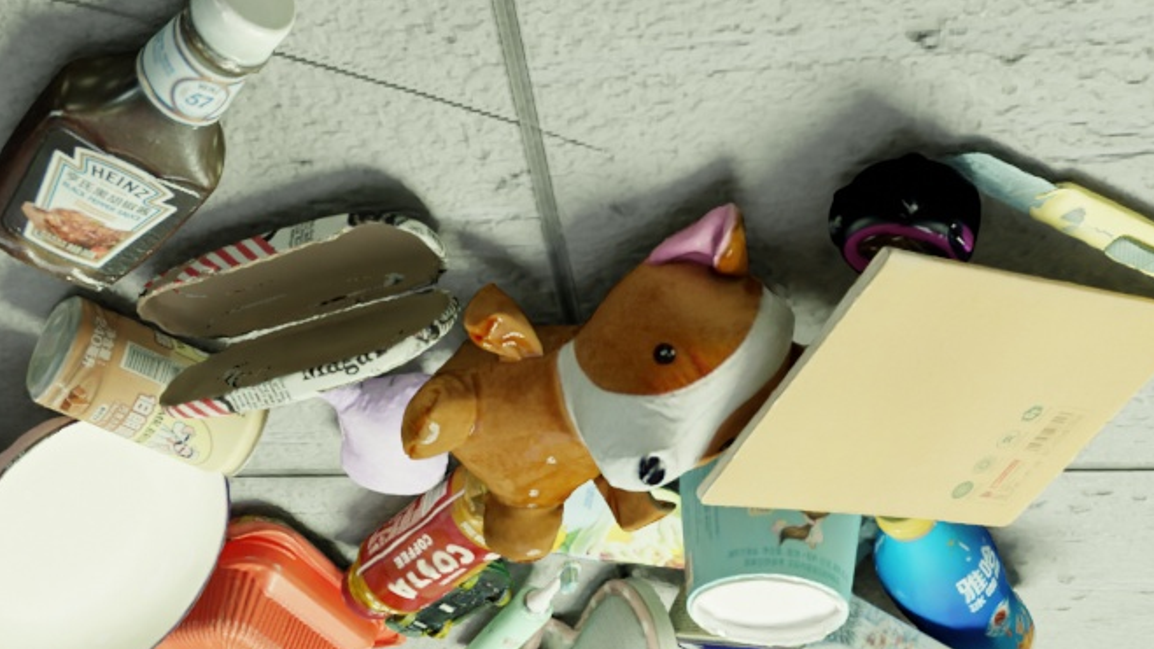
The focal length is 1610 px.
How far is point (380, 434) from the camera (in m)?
0.852
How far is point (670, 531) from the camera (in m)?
0.914
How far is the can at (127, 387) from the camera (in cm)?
83.7
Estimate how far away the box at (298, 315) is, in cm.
75.8
